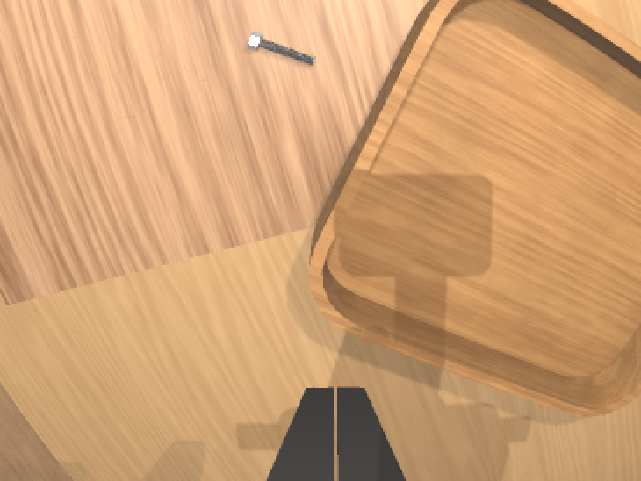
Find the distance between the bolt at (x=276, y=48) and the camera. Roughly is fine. ~30 cm
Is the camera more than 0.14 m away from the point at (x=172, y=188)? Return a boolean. True
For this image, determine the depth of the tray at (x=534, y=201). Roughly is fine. ~34 cm
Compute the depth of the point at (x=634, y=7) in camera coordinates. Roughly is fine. ~29 cm
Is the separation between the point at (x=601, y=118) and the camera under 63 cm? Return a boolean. True
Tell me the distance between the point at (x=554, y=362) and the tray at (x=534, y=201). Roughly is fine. ~13 cm
